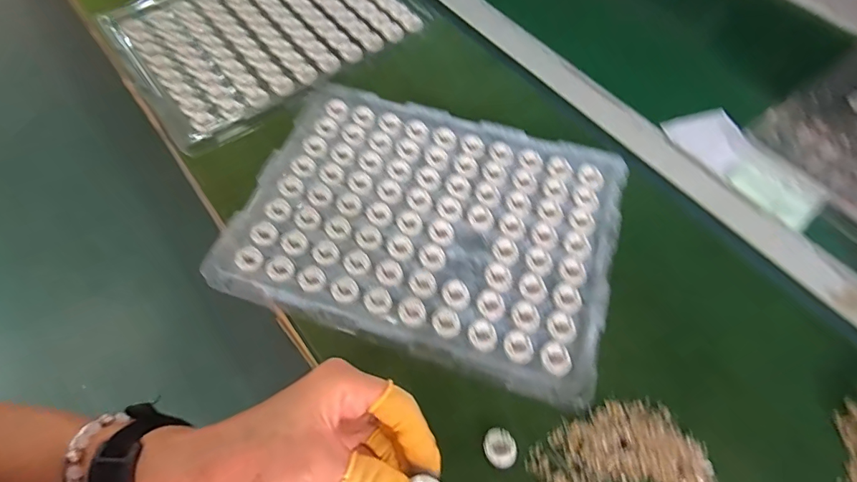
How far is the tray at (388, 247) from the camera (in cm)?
43.3
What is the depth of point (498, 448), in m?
0.335
